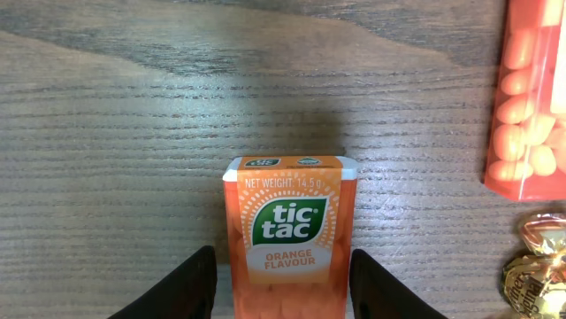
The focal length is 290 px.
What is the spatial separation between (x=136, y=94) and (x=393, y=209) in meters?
0.092

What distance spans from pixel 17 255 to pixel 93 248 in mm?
27

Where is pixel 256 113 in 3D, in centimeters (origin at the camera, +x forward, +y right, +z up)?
(9.0, -0.6, 1.5)

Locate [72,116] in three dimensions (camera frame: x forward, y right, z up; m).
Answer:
(0.089, -0.064, 0.014)

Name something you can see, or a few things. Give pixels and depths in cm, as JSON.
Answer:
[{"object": "orange candy box", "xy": [290, 221], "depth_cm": 8.0}, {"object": "gold candy", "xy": [539, 270], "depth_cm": 9.6}]

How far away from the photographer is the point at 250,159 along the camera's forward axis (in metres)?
0.091

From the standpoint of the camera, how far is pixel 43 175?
0.094 m

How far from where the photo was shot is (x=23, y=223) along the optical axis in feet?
0.322

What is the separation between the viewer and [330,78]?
0.087 metres

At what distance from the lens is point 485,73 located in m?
0.087

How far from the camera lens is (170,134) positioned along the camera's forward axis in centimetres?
9.1

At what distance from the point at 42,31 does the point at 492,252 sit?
0.537 ft

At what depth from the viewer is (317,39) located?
3.34 inches

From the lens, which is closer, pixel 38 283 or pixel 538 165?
pixel 538 165

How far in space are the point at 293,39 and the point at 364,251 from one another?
70mm

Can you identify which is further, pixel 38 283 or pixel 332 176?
pixel 38 283

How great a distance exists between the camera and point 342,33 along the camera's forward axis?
0.084 m
